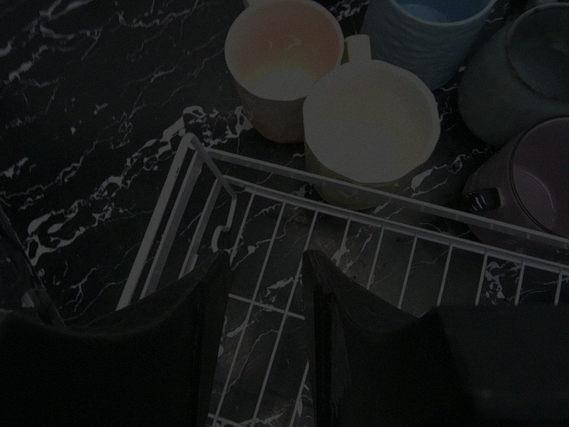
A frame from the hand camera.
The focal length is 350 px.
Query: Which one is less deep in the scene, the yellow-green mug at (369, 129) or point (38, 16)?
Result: yellow-green mug at (369, 129)
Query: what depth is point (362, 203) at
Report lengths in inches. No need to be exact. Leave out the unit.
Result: 10
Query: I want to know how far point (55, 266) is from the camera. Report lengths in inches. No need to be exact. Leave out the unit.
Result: 13
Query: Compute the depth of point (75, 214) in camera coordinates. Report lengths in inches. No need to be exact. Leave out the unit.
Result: 13
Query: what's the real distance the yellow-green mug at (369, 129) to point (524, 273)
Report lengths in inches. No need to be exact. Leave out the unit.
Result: 8
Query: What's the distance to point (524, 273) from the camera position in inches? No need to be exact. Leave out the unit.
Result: 12
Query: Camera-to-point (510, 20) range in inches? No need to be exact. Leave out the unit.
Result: 12
